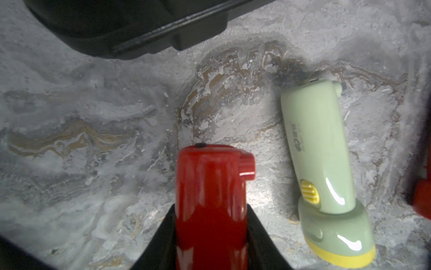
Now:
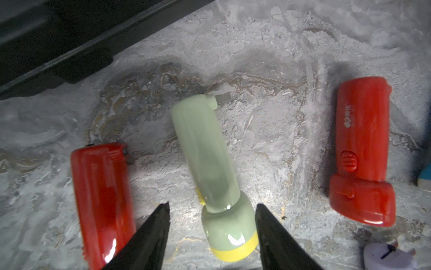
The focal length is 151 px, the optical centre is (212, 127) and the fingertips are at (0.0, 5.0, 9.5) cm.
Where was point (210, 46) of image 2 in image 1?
[317, 27]
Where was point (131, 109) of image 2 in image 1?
[228, 88]
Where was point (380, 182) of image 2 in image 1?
out of view
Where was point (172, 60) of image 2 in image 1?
[277, 38]
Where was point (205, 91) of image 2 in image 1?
[306, 78]
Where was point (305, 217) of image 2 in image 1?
[384, 222]
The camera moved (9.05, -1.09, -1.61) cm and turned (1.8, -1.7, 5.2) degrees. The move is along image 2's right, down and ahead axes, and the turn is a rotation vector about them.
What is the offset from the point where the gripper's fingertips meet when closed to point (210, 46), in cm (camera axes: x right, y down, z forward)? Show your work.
Match in image 1: (317, 27)
Lens distortion: small
Without the rotation = (317, 27) rotated by (-1.8, 1.7, -5.2) degrees = (312, 23)
Disparity in x = 312 - 210 = 102 px
Pixels from centre = 312 - 212 = 100 px
Depth = (focal length · move right - pixels from centre · move ahead) / disparity = (151 · 9.05 - 100 · (-1.61)) / 102 = (1366.55 - (-161)) / 102 = 1527.55 / 102 = 15.0 cm
Right of the camera ≈ -0.2 cm
Down from the camera ≈ -7.6 cm
Offset = (right, down, depth) - fingertips = (-0.2, -7.6, 15.0) - (0.0, 5.0, 9.5) = (-0.2, -12.6, 5.5) cm
Between the fingers? no
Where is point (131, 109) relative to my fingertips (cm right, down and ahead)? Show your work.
Match in image 1: (228, 88)
Lens distortion: small
Without the rotation = (228, 88) rotated by (-1.8, 1.7, -5.2) degrees = (229, 91)
Disparity in x = 229 - 131 = 98 px
Pixels from centre = 229 - 212 = 17 px
Depth = (focal length · move right - pixels from centre · move ahead) / disparity = (151 · 9.05 - 17 · (-1.61)) / 98 = (1366.55 - (-27.37)) / 98 = 1393.92 / 98 = 14.2 cm
Right of the camera = (x - centre x) · depth / focal length = (131 - 212) · 14.2 / 151 = -7.6 cm
Down from the camera = (y - centre y) · depth / focal length = (109 - 127) · 14.2 / 151 = -1.7 cm
Offset = (right, down, depth) - fingertips = (-7.6, -1.7, 14.2) - (0.0, 5.0, 9.5) = (-7.6, -6.7, 4.7) cm
Between the fingers? no
